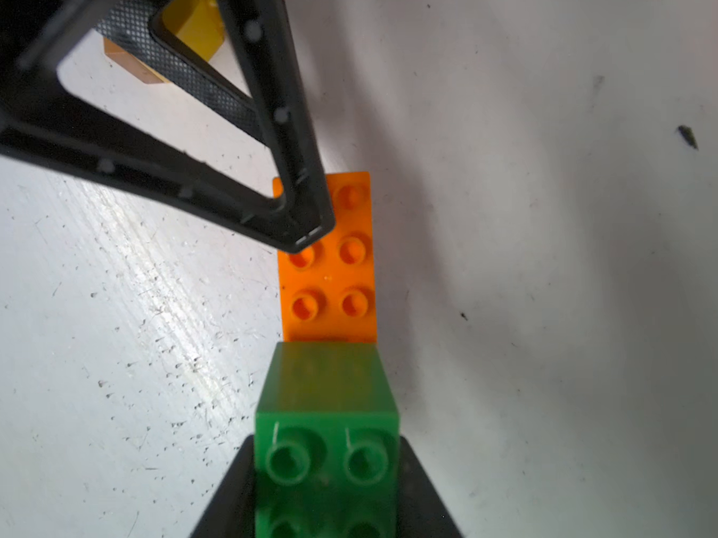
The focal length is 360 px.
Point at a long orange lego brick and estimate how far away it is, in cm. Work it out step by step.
Position in the image: (328, 288)
Opposite edges: (277, 261), (373, 257)
Span in pixels = √((373 - 277)² + (261 - 257)²) = 96 px
Physical span ≈ 2.8 cm
Depth = focal length · physical span / span in pixels = 360 · 2.8 / 96 = 10.5 cm
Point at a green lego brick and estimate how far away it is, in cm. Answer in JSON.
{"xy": [326, 431], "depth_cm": 7.1}
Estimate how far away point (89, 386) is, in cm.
18.1
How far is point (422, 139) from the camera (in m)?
0.170
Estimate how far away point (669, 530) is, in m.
0.191
